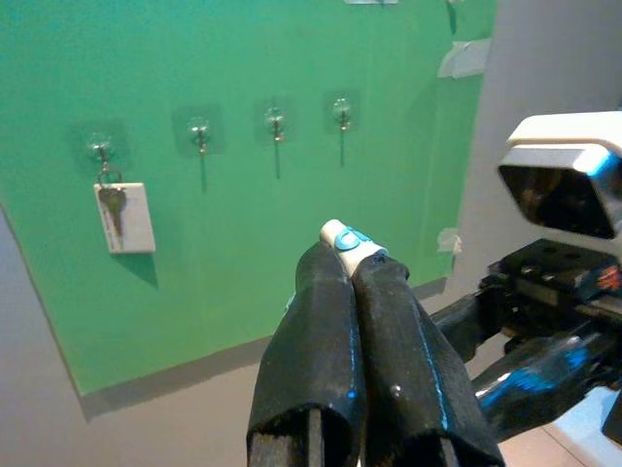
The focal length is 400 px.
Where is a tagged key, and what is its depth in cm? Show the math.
Location: (123, 215)
Opposite edges: (118, 183), (131, 253)
Span in pixels = √((131 − 118)² + (253 − 183)²) = 71 px
True span ≈ 7.9 cm
Distance from the camera = focal length × true span / span in pixels = 400 × 7.9 / 71 = 44.5 cm
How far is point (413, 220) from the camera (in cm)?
64.3
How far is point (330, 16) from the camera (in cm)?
45.3
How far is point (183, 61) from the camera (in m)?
0.401
